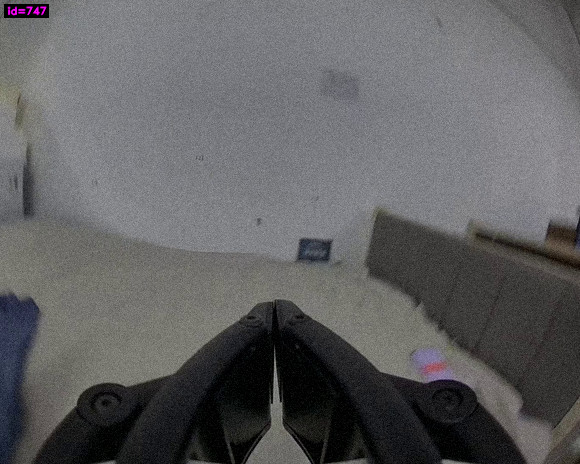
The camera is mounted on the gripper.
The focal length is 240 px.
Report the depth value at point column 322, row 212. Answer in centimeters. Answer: 123.9
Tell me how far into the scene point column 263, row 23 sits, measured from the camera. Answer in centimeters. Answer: 96.7
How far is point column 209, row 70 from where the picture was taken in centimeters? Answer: 100.1
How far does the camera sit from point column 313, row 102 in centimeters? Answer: 110.8
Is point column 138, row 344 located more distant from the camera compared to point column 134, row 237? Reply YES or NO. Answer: NO
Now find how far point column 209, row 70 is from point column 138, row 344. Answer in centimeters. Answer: 123.1
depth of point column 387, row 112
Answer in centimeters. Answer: 116.2
